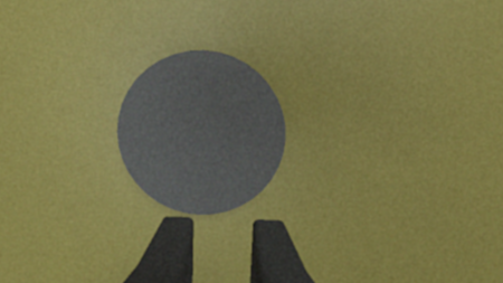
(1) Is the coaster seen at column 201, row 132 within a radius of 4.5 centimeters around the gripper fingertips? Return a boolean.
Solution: false
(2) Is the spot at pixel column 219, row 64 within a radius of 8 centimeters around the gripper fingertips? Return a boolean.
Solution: false
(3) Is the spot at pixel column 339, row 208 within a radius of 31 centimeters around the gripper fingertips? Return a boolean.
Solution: true
